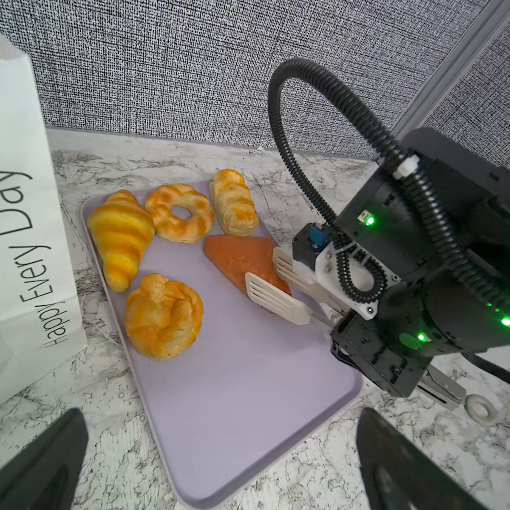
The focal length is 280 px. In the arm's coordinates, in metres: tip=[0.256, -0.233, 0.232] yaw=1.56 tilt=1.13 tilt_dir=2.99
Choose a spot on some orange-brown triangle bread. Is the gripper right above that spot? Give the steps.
Orange-brown triangle bread: pixel (239, 260)
Where the gripper would land: (147, 469)
Offset right in the picture ≈ 0.093 m
Offset up in the picture ≈ 0.221 m
Picture right, in the arm's axes = (cos(yaw), sin(yaw)) = (cos(1.56), sin(1.56)) = (0.011, 1.000)
Picture up, in the arm's axes = (-sin(yaw), cos(yaw)) = (-1.000, 0.011)
Move = offset right · picture right + offset up · picture up = 0.093 · (0.011, 1.000) + 0.221 · (-1.000, 0.011) = (-0.220, 0.095) m
Goal = tip + move = (0.256, -0.233) + (-0.220, 0.095) = (0.036, -0.138) m
Distance to move = √((-0.220)² + 0.095²) = 0.240 m
Lined up (within 0.02 m)? 0.240 ≥ 0.02, so no
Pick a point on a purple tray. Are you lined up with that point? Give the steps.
Purple tray: pixel (239, 420)
Where the gripper would land: (147, 469)
Offset right in the picture ≈ 0.093 m
Offset up in the picture ≈ 0.041 m
Picture right, in the arm's axes = (cos(yaw), sin(yaw)) = (cos(1.56), sin(1.56)) = (0.011, 1.000)
Picture up, in the arm's axes = (-sin(yaw), cos(yaw)) = (-1.000, 0.011)
Move = offset right · picture right + offset up · picture up = 0.093 · (0.011, 1.000) + 0.041 · (-1.000, 0.011) = (-0.040, 0.093) m
Goal = tip + move = (0.256, -0.233) + (-0.040, 0.093) = (0.216, -0.140) m
Distance to move = √((-0.040)² + 0.093²) = 0.101 m
Lined up (within 0.02 m)? 0.101 ≥ 0.02, so no
